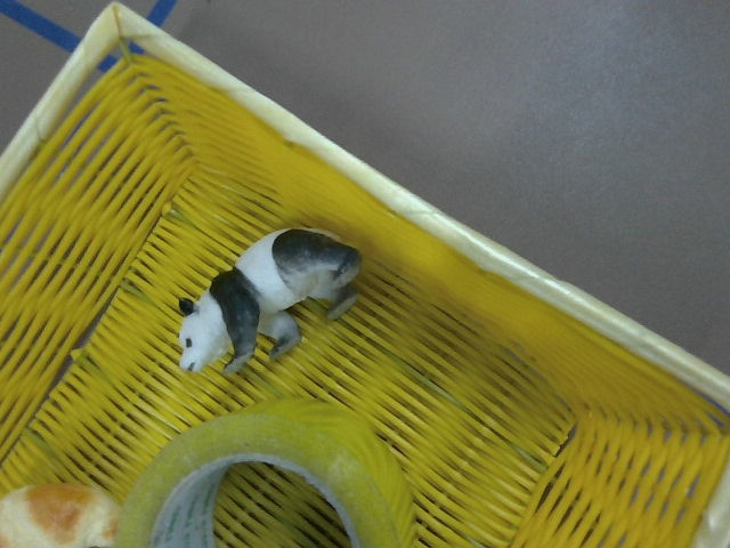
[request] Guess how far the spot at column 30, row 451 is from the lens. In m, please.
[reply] It's roughly 0.258 metres from the lens.
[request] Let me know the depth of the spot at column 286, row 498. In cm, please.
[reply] Close to 24.3 centimetres.
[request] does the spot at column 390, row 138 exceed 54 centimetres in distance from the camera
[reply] no
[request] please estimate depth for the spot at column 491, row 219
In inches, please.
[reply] Roughly 9.9 inches.
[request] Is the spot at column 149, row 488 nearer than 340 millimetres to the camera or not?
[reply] yes
